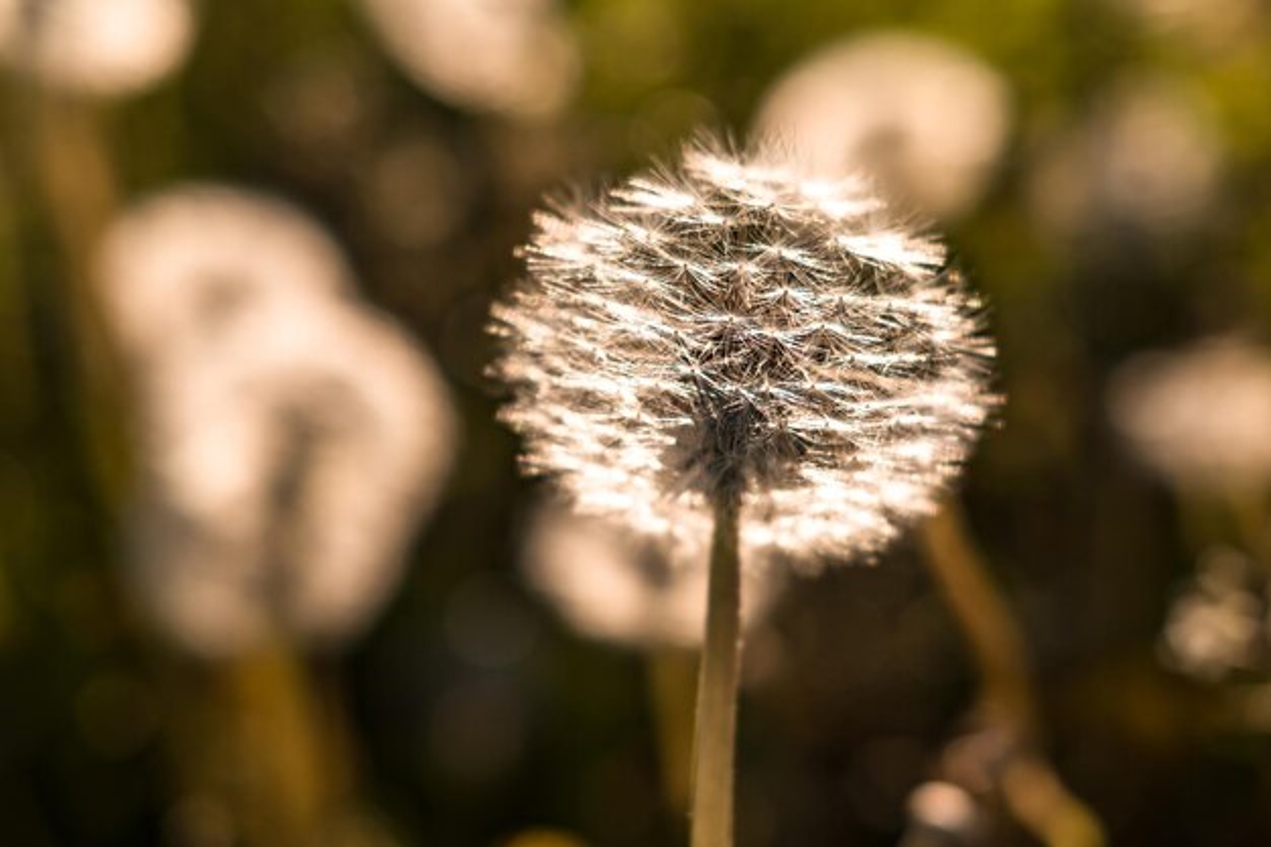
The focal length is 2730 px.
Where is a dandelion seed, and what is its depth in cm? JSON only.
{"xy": [746, 360], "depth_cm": 24.3}
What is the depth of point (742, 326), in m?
0.244
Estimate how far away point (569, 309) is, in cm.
24.7
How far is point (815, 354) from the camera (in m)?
0.243
